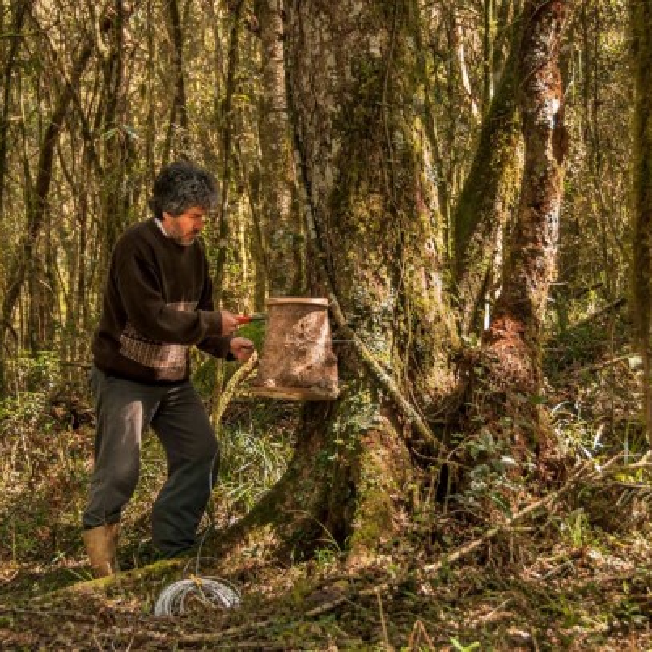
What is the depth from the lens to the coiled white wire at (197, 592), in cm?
390.2
